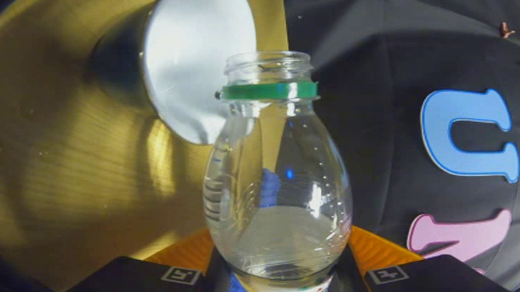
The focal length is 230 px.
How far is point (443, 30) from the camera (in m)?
0.53
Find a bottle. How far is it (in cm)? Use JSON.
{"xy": [279, 192], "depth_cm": 8.3}
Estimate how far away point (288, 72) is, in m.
0.08
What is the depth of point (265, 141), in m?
0.08
